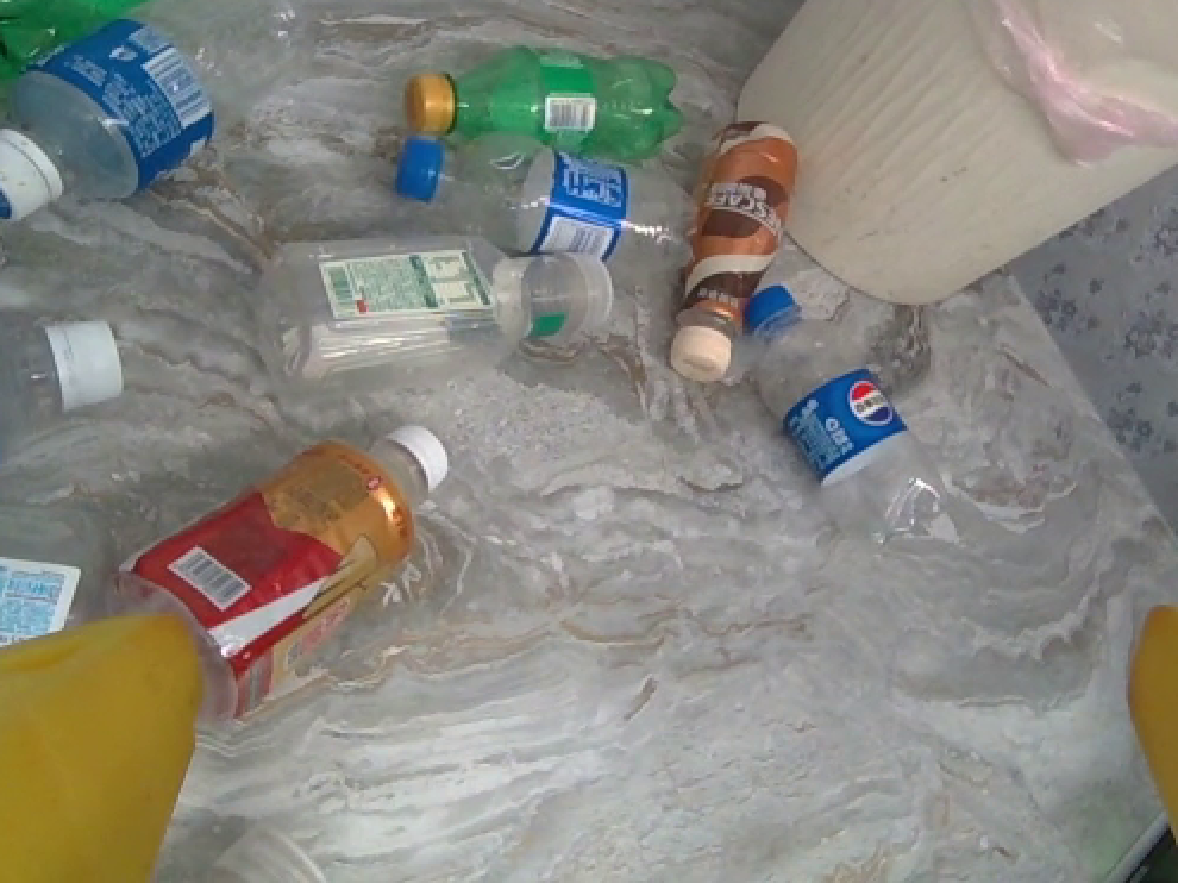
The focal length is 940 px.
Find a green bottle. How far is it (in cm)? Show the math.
Pixel: (600, 108)
Opposite edges: (540, 141), (549, 51)
Span in the image = sqrt((549 - 540)^2 + (141 - 51)^2) = 90 px
Real span ≈ 5.1 cm
Depth = focal length * real span / span in the image = 940 * 5.1 / 90 = 53.3 cm
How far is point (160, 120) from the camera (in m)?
0.380
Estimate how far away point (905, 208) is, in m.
0.568
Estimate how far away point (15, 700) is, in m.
0.071
